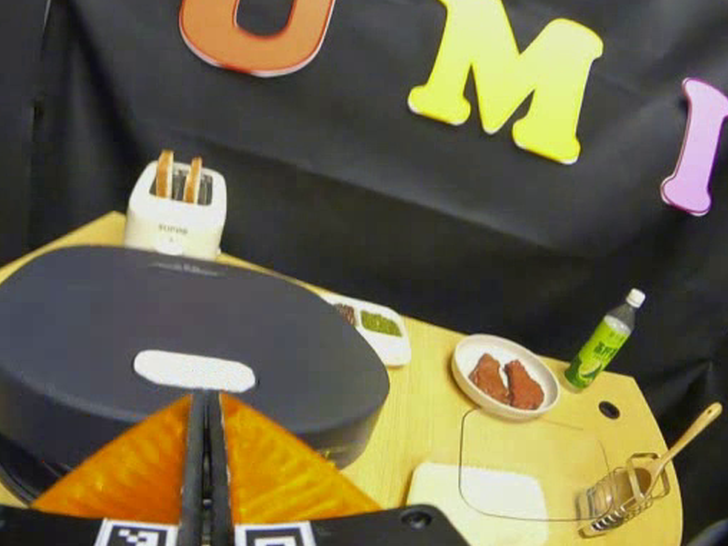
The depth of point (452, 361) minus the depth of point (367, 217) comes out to -12.1cm.
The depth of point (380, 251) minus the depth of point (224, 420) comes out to 67.1cm.
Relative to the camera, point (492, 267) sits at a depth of 81.3cm.
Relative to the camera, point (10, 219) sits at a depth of 74.0cm.
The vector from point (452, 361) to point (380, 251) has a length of 26.1cm.
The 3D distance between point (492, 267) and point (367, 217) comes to 25.2cm.
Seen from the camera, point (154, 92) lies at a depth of 68.4cm.
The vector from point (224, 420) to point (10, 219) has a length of 93.0cm.
